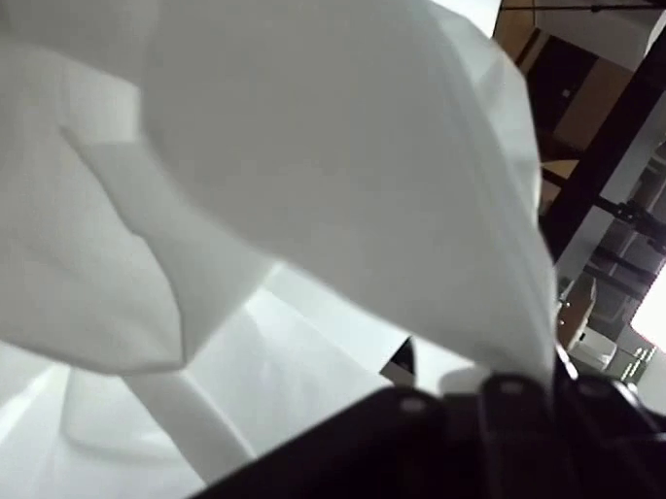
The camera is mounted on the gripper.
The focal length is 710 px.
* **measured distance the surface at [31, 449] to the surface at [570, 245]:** 49.6 in
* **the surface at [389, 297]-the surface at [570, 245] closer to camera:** The surface at [389, 297]
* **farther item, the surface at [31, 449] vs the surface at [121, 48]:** The surface at [31, 449]
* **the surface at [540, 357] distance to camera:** 5.4 in
